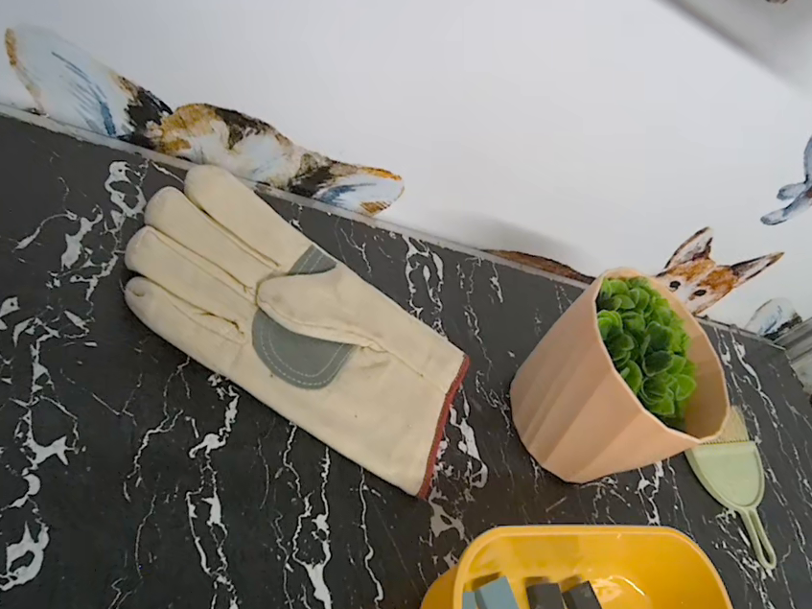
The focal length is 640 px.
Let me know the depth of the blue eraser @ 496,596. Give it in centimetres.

42.4 cm

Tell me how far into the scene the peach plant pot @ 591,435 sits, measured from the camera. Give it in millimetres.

450 mm

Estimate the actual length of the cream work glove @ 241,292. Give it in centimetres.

24.0 cm

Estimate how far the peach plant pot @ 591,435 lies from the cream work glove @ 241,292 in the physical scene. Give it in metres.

0.257 m

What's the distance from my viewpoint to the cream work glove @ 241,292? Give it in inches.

17.0 in

